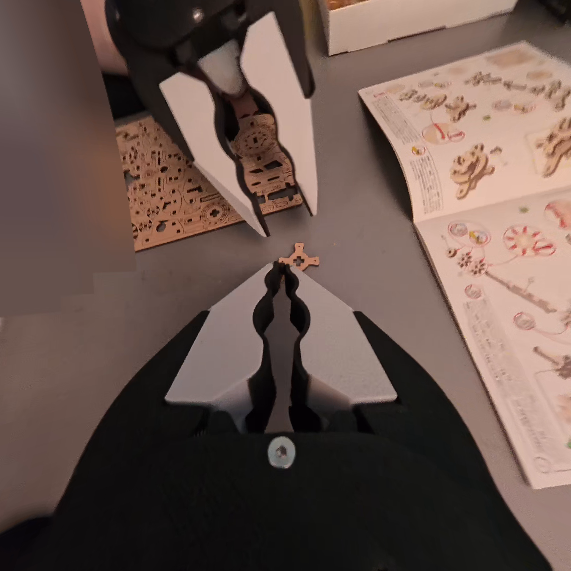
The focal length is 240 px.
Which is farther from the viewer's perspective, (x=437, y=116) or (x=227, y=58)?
(x=437, y=116)

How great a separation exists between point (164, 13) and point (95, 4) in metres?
0.125

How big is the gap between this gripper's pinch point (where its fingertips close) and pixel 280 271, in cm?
1.3

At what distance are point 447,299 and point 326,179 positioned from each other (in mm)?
126

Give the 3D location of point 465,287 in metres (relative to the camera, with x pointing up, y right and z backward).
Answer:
(-0.001, 0.112, -0.149)

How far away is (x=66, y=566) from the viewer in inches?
1.46

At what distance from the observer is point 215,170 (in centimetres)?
14.8

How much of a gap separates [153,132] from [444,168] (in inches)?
10.83

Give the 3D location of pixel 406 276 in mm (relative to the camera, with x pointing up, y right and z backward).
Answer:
(6, 80, -159)

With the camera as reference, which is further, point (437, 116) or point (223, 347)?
point (437, 116)

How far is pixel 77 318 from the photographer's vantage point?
0.640ft

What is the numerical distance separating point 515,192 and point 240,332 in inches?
7.95

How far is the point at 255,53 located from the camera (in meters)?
0.126

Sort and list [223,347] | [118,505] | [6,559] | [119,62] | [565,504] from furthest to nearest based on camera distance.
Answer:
[119,62] > [6,559] > [565,504] > [223,347] > [118,505]

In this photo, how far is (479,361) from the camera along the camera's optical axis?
0.444ft

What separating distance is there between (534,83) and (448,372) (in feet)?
0.720

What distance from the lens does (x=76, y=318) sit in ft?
0.640

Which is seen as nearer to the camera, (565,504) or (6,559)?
(565,504)

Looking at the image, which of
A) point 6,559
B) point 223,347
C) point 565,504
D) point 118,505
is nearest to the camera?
point 118,505

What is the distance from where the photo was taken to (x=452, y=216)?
16.6 cm

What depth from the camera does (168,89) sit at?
134mm

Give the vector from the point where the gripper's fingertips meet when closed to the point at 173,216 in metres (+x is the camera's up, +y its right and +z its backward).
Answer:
(0.047, -0.096, -0.056)

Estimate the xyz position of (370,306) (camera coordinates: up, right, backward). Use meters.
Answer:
(-0.014, 0.056, -0.157)

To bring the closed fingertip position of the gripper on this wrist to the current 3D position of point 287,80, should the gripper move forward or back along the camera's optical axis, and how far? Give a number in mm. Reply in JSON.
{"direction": "back", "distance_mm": 24}

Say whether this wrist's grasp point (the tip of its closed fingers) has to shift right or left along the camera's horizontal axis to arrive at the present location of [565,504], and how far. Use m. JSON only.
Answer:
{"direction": "right", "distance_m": 0.131}

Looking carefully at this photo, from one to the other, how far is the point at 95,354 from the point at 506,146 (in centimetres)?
32.6

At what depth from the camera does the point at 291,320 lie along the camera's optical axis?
113mm
